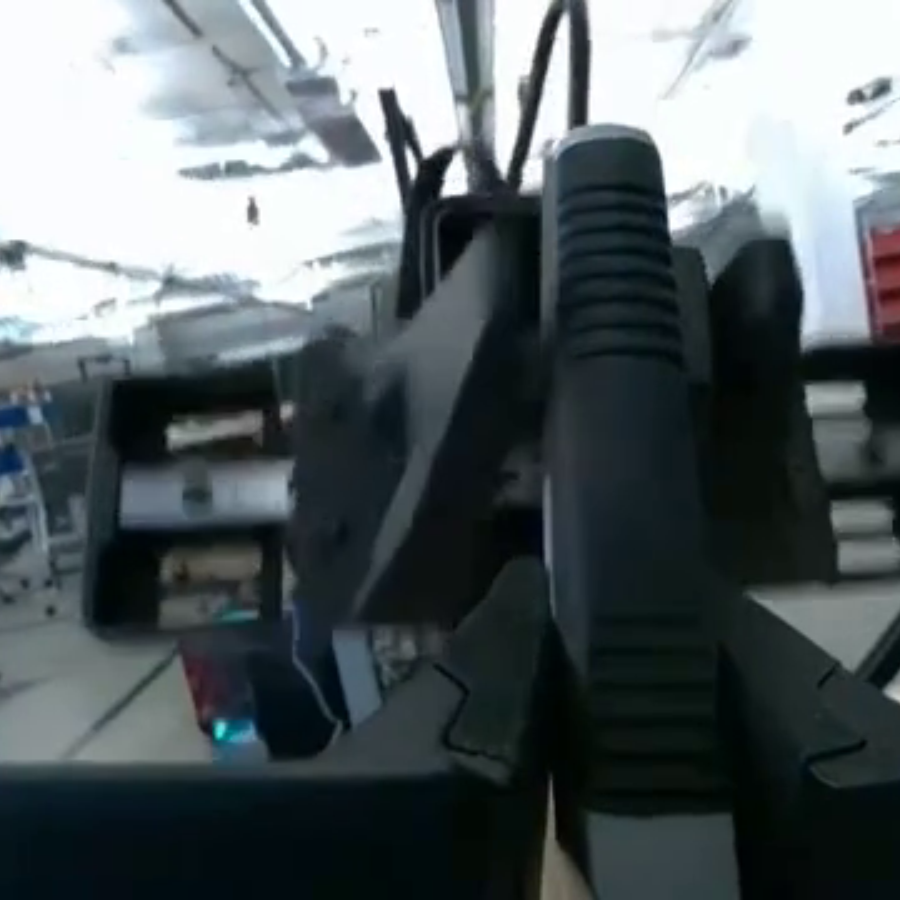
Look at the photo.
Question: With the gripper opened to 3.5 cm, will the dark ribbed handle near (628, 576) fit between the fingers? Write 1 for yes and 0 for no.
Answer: 1

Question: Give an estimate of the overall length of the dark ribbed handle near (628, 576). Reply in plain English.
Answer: A ruler laid along the dark ribbed handle near (628, 576) would read about 80 mm.

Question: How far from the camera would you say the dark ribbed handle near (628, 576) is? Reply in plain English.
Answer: The estimated depth of the dark ribbed handle near (628, 576) from the camera is 85 mm.

